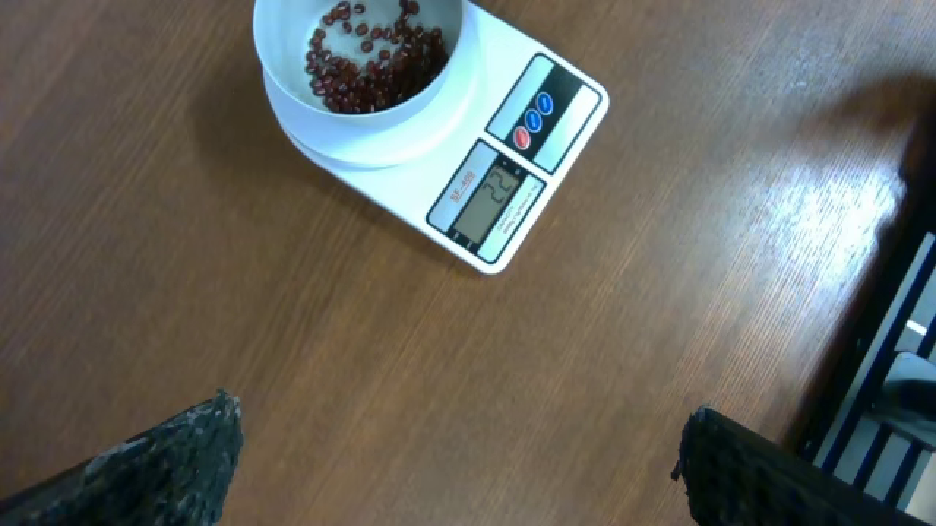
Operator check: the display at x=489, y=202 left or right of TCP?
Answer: right
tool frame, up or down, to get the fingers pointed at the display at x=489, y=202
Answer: down
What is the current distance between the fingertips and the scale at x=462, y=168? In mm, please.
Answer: 244 millimetres
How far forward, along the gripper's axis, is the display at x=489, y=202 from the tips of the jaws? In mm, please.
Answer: 234 millimetres
